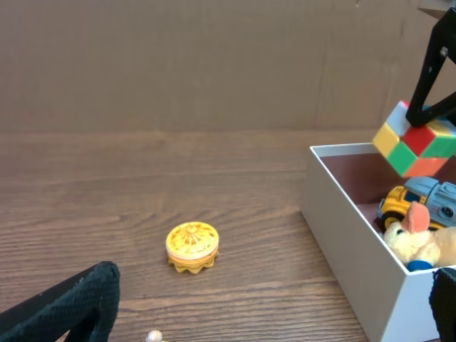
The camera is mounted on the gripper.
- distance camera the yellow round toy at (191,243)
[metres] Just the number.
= 0.314
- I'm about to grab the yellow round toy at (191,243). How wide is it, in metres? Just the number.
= 0.049
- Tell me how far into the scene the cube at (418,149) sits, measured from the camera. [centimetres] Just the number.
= 28.0
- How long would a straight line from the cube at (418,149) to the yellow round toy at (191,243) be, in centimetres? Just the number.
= 22.8
